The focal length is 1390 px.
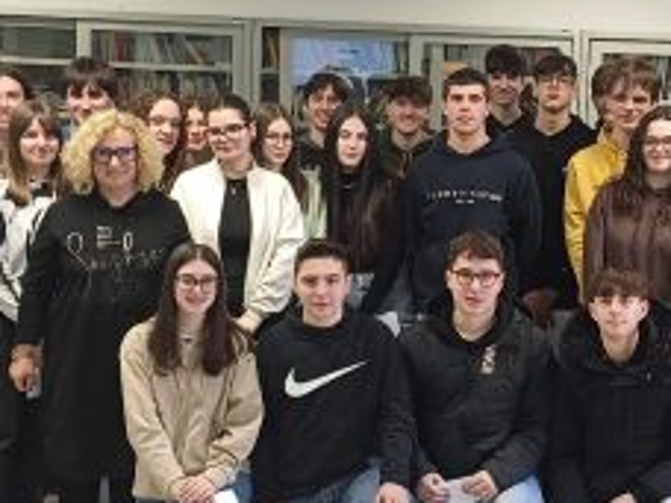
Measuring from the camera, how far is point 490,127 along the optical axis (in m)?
4.71

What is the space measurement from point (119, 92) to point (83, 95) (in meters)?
0.23

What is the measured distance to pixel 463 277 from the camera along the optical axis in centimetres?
368

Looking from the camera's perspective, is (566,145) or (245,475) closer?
(245,475)

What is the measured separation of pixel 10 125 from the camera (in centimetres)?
432

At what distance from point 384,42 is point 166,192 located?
3603 millimetres

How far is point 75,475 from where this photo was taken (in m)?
3.89

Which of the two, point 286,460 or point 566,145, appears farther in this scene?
point 566,145

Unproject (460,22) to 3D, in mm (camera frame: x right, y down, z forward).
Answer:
(703, -1284, 7753)

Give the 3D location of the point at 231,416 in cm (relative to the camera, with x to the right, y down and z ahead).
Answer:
(-28, 44, 374)

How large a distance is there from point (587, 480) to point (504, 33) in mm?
4272

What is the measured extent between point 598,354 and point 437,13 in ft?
14.4

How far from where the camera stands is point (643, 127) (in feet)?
12.9

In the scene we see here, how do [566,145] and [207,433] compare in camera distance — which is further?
[566,145]

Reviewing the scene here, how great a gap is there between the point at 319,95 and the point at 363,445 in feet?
4.72

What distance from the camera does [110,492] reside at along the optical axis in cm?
405

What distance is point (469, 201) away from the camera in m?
4.11

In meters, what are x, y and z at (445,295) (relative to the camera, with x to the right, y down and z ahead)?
(0.31, 0.13, 3.93)

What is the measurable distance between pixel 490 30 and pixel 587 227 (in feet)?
12.1

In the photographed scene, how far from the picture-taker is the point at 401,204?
4.26 m

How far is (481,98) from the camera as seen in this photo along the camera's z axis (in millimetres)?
4144
